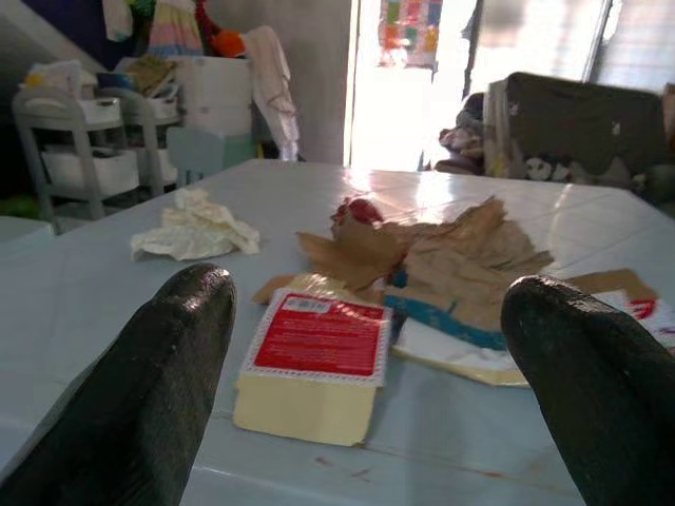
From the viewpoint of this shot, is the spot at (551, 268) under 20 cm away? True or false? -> false
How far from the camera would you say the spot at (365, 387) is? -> 24.7 cm
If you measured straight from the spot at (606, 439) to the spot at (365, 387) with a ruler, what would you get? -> 18.7 cm
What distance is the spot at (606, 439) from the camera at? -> 6.9 cm
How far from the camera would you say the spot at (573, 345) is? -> 7.7 cm
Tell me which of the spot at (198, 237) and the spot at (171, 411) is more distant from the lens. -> the spot at (198, 237)
